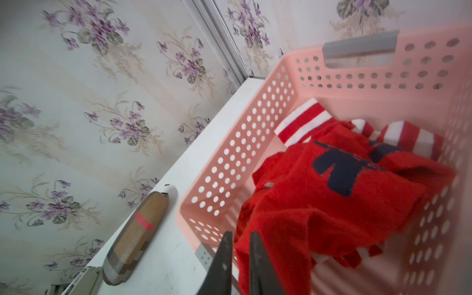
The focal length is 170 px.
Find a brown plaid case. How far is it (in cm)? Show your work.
Position in the image: (130, 245)
Opposite edges: (122, 230), (147, 245)
Apparent span = √((147 − 122)² + (245 − 230)²) = 29 px
Real span ≈ 5.6 cm
Depth = focal length × real span / apparent span = 170 × 5.6 / 29 = 32.8 cm
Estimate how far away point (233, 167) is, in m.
0.26
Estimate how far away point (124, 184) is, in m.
0.45
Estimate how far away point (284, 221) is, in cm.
11.6
